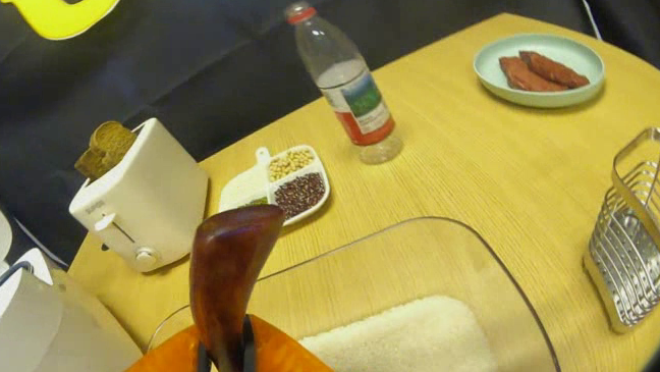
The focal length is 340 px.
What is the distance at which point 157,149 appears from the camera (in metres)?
0.428

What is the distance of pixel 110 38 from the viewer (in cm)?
57.4

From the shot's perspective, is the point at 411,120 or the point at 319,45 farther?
the point at 411,120

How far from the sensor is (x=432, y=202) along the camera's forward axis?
34.4cm

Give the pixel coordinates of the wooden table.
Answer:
(486, 168)

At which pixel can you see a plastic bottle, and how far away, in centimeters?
(347,82), 33.8 centimeters

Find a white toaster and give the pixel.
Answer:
(140, 204)

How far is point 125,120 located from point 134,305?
1.820 ft

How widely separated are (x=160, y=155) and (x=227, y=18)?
42.9cm

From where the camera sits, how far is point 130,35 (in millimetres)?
587

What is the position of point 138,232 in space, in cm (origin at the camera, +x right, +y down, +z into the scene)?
(-23.8, 7.0, 36.0)

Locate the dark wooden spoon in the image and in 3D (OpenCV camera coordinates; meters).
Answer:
(229,260), at (-0.027, 0.024, 0.088)

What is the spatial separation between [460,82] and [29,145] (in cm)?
106.7

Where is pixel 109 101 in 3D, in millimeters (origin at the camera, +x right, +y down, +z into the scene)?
(-529, -246, 656)

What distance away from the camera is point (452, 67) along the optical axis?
545mm

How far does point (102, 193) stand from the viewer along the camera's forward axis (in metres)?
0.320

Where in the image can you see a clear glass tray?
(516, 321)

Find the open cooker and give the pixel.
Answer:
(7, 352)

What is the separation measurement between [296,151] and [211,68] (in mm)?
370

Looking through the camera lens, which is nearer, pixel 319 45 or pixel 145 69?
pixel 319 45

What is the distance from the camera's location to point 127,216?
13.51 inches

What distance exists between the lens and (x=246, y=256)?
0.090 m

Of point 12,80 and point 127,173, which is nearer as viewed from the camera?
point 127,173
